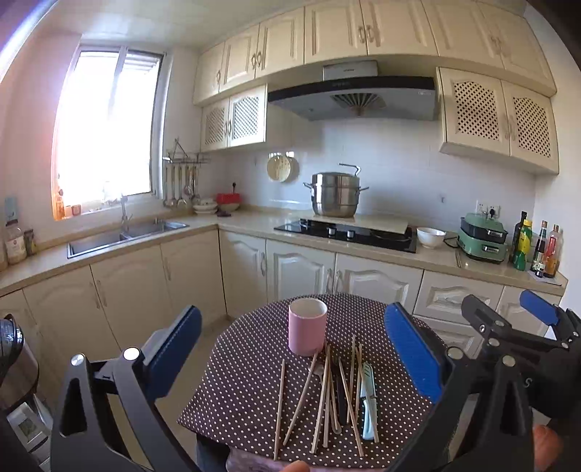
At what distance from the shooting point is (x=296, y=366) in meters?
0.416

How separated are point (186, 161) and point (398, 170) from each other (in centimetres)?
162.7

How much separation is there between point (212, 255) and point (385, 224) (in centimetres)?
106.4

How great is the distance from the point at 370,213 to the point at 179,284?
129.8 cm

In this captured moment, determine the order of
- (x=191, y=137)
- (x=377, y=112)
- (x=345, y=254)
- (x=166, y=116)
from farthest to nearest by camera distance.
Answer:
(x=191, y=137) → (x=166, y=116) → (x=377, y=112) → (x=345, y=254)

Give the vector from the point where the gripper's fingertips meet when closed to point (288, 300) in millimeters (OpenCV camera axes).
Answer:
(-11, 144, 548)

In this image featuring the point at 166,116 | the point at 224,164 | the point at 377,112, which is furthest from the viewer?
the point at 224,164

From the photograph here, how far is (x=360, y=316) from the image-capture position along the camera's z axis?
59.0 centimetres

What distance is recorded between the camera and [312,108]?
1.215 m

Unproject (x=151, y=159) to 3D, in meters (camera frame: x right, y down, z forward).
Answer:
(-1.142, -0.679, 1.465)

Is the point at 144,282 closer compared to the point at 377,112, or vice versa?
the point at 144,282

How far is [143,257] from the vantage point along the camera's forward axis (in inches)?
38.22

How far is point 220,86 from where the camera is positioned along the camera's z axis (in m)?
1.327

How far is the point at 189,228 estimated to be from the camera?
125.4cm

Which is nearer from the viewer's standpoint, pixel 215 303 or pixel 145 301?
pixel 145 301

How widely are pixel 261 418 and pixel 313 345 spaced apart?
0.643 ft

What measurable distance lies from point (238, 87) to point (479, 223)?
168.7 centimetres

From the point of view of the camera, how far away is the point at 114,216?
1.166m

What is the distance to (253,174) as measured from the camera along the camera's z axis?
188.7 cm

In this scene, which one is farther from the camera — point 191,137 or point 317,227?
point 191,137

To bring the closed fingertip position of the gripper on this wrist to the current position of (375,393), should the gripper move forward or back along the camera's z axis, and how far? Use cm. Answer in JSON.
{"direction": "forward", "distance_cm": 19.7}

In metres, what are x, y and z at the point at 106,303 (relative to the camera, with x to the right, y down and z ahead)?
(-0.922, 0.301, 0.792)

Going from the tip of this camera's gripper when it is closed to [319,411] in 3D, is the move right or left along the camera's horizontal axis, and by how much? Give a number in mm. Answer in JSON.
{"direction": "right", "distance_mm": 47}

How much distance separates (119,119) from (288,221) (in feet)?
5.093

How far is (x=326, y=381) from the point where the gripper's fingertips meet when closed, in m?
0.332

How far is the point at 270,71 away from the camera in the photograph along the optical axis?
109.0 centimetres

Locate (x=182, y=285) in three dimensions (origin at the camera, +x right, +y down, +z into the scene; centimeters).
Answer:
(-66.4, 25.6, 121.4)
